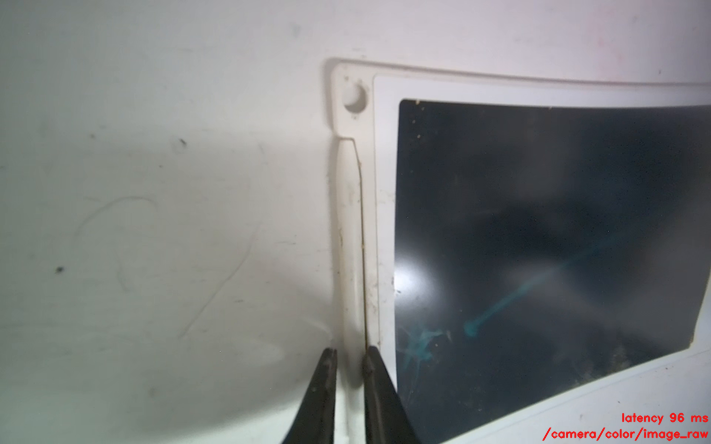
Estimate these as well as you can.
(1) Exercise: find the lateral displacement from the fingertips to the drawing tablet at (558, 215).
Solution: 93 mm to the right
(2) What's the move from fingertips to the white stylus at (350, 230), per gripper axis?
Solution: 0 mm to the left, 45 mm up, 14 mm forward
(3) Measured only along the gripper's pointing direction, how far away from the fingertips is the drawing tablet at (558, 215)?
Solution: About 38 mm
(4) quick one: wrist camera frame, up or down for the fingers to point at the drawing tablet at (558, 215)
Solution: Up
